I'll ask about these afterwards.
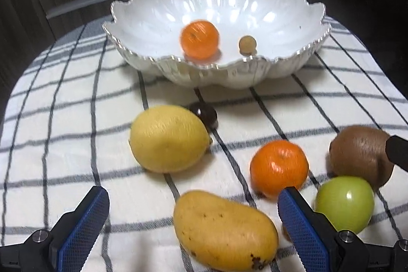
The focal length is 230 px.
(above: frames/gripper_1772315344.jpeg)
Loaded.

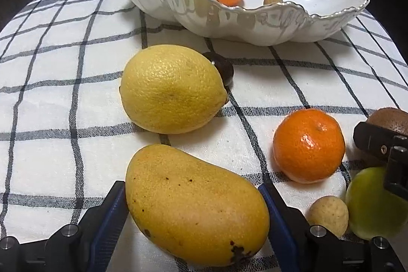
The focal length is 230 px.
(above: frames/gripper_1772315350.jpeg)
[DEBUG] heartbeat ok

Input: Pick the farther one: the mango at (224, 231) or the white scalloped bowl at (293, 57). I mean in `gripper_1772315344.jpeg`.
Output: the white scalloped bowl
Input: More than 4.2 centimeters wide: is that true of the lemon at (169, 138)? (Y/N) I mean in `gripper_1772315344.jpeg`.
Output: Y
